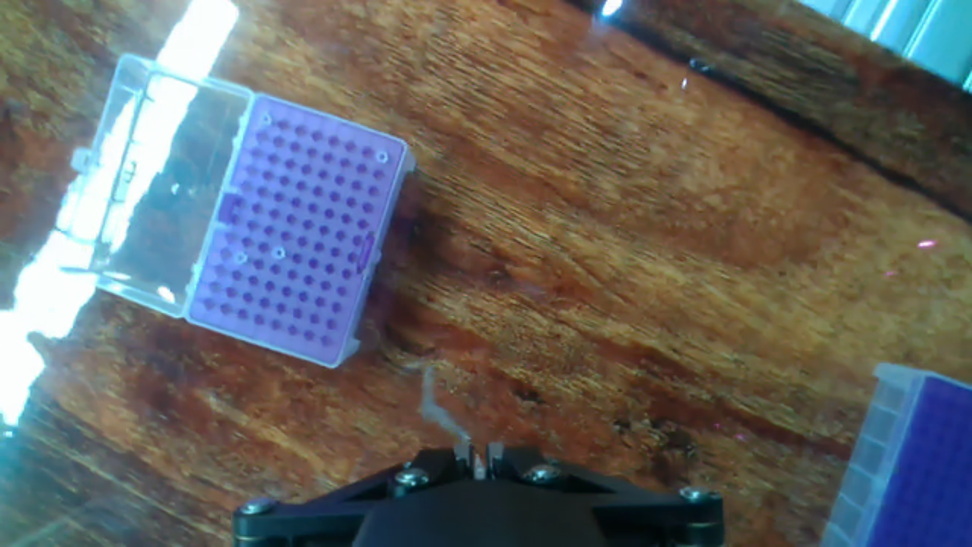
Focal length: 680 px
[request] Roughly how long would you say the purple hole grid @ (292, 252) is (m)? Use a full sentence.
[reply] The estimated length of the purple hole grid @ (292, 252) is 0.122 meters.
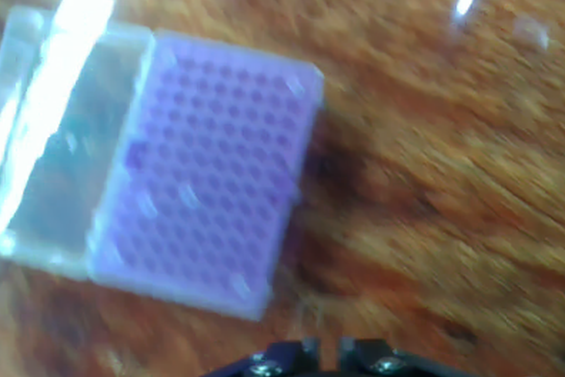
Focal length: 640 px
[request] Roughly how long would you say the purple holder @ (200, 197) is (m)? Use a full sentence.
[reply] The estimated length of the purple holder @ (200, 197) is 0.123 meters.
